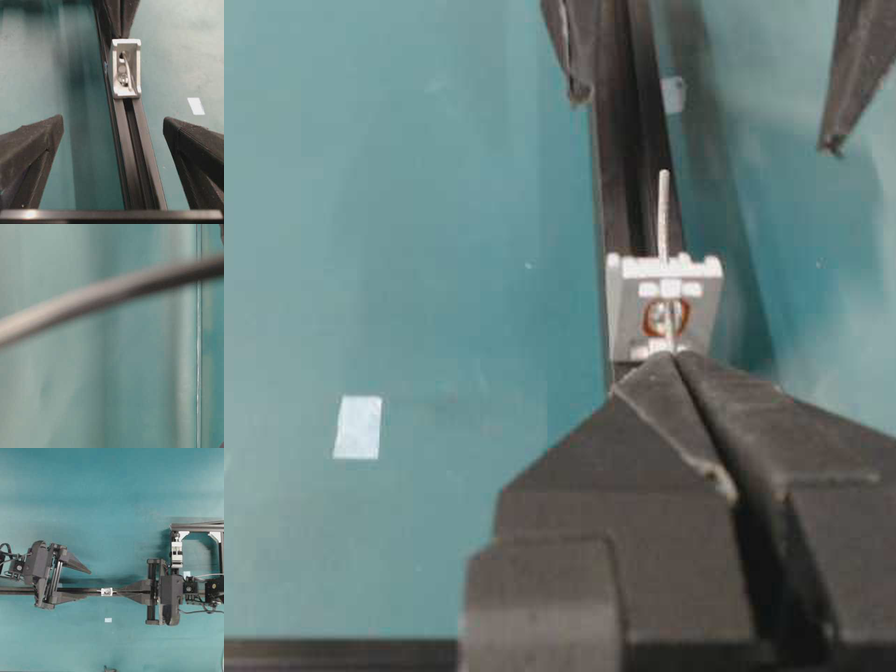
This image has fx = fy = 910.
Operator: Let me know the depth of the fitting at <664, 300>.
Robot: 17cm.
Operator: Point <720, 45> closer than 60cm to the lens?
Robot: Yes.
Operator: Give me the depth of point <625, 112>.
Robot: 24cm.
